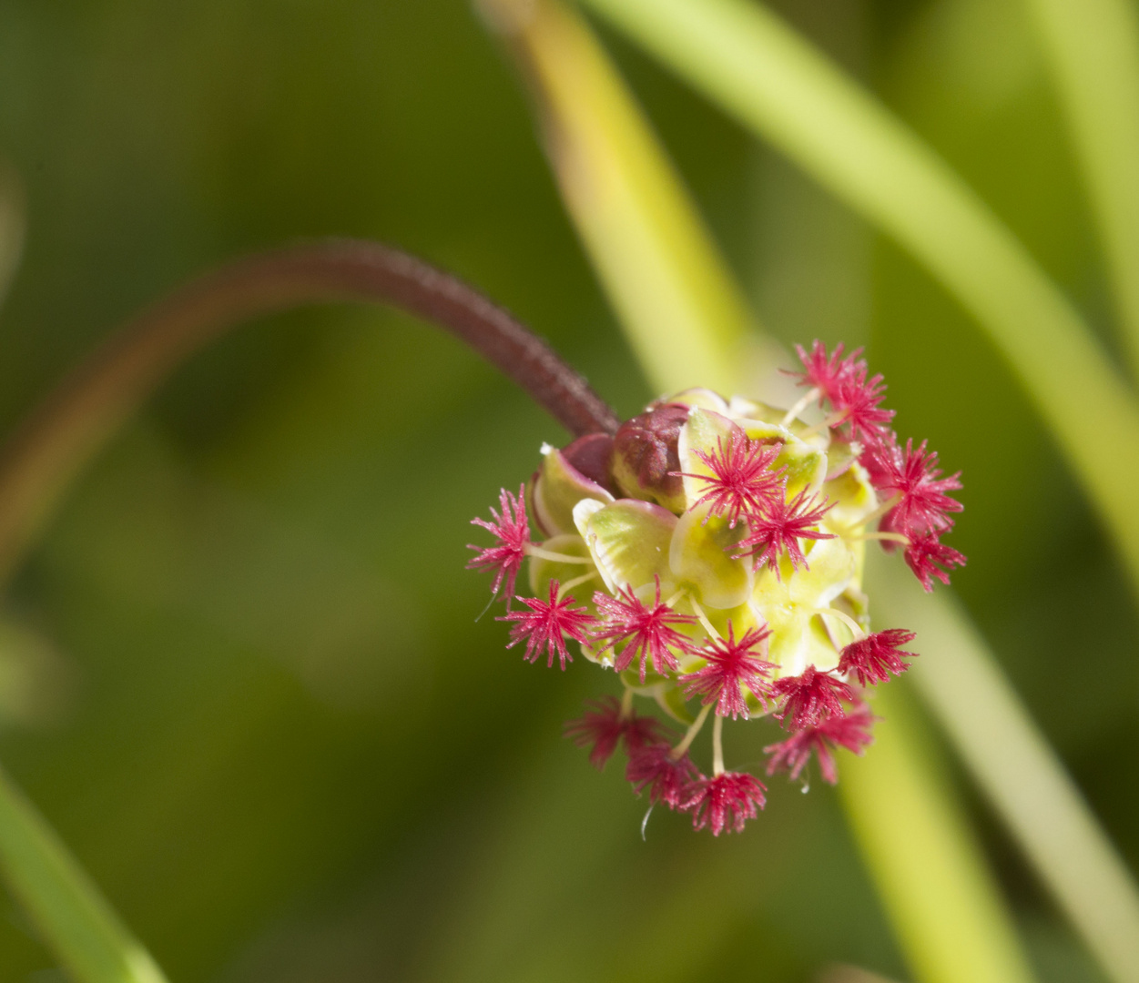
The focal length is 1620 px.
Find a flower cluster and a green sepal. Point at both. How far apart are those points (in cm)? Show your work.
Flower cluster: at (726, 574), depth ≈ 4.7 cm
Green sepal: at (627, 542), depth ≈ 4.6 cm
Gap in the image plane ≈ 0.3 cm
Depth gap = 4.7 − 4.6 = 0.1 cm
Total distance = √(gap in the image plane² + depth gap²) = √(0.3² + 0.1²) = 0.3 cm
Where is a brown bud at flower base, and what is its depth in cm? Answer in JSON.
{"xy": [652, 457], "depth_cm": 4.7}
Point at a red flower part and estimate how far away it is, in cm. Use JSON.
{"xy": [506, 542], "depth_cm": 4.9}
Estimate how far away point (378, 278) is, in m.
0.061
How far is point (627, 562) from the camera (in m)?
0.046
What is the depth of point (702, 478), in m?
0.046
